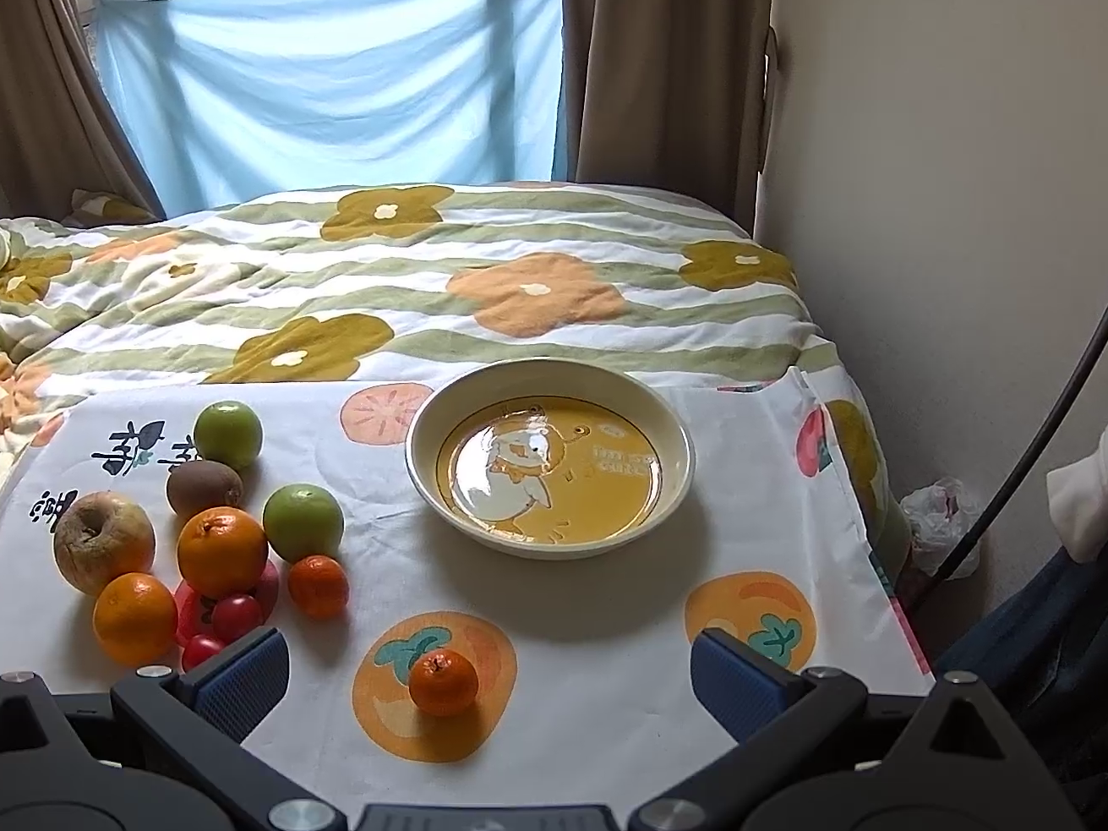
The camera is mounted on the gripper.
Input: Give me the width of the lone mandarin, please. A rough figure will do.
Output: 38 mm
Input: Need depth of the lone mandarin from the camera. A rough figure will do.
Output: 317 mm
